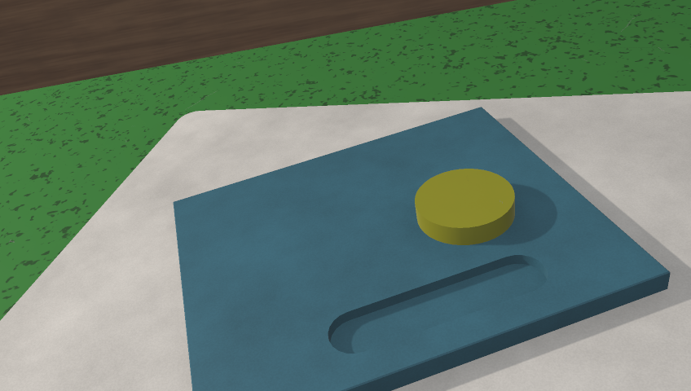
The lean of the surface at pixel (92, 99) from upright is 90 degrees.
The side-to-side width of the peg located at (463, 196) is 4.7 centimeters.
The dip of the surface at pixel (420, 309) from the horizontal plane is 0 degrees.
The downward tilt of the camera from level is 35 degrees.
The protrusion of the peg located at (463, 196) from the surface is 1.0 centimeters.
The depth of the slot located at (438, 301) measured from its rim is 0.5 centimeters.
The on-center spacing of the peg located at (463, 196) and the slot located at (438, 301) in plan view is 6.0 centimeters.
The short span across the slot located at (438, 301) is 2.3 centimeters.
